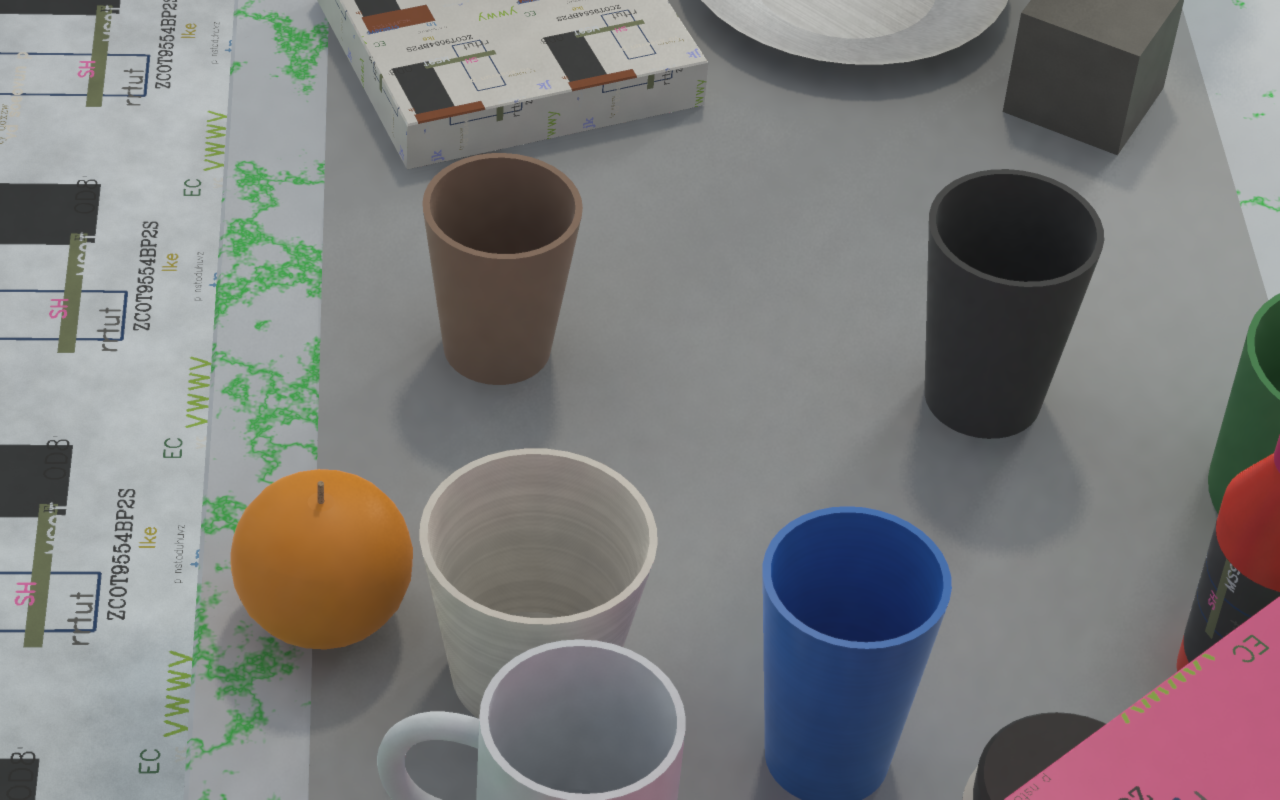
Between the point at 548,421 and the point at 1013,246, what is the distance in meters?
0.210

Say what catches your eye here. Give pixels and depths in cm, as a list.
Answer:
- block (1091, 66): 140.5 cm

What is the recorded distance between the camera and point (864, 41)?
57.80 inches

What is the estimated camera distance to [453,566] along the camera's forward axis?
116.3cm

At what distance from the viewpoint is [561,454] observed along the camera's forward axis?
1158 mm

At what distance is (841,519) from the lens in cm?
111.5

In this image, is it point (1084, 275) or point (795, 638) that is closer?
point (795, 638)

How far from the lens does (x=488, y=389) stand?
1.294 meters

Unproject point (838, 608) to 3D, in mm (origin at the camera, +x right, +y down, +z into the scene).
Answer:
(75, 79, 1144)

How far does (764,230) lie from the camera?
4.517 ft

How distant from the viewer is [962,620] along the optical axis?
1.218m

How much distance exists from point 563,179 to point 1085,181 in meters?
0.281

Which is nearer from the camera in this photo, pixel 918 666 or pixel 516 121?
pixel 918 666

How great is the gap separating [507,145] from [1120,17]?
29.0cm

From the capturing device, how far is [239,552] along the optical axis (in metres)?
1.158

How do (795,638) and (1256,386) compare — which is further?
(1256,386)

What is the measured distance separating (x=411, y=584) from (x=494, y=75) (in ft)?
0.959

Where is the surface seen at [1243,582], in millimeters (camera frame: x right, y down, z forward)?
(226, 68, 1137)
